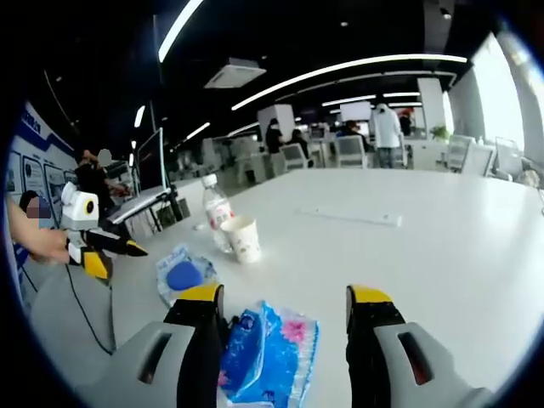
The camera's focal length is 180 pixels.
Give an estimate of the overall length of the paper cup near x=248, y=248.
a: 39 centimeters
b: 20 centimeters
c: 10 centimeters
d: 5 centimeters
c
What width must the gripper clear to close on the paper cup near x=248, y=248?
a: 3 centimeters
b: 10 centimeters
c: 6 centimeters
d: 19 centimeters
c
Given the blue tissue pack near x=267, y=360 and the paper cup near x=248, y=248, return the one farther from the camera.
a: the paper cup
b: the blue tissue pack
a
